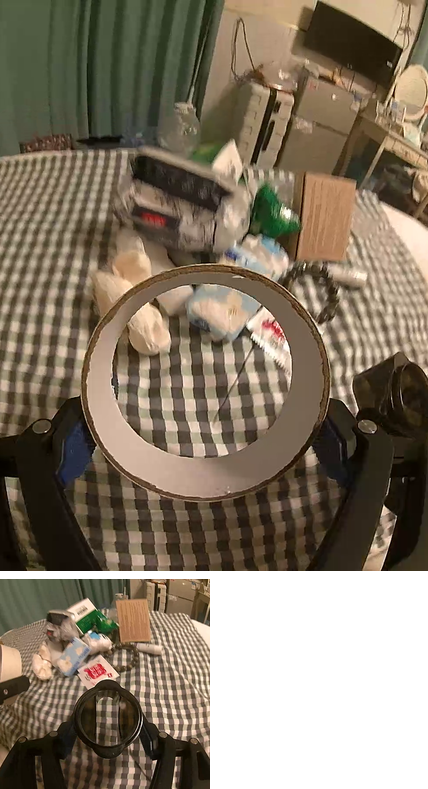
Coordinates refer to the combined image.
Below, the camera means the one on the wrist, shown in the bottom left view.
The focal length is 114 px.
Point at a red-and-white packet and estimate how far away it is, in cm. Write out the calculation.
Position in the image: (97, 671)
Edges: (83, 684), (110, 664)
Span in pixels = sqrt((110 - 83)**2 + (684 - 664)**2) = 34 px
Physical span ~ 6.5 cm
Distance = focal length * physical span / span in pixels = 114 * 6.5 / 34 = 21.8 cm
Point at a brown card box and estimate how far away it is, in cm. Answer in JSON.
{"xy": [134, 620], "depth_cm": 21.8}
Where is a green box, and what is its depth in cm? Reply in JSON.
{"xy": [86, 614], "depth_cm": 23.9}
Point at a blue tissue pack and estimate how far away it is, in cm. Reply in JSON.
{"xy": [73, 658], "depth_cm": 20.4}
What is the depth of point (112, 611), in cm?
25.5
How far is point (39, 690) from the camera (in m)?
0.218
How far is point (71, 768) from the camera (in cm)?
13.1
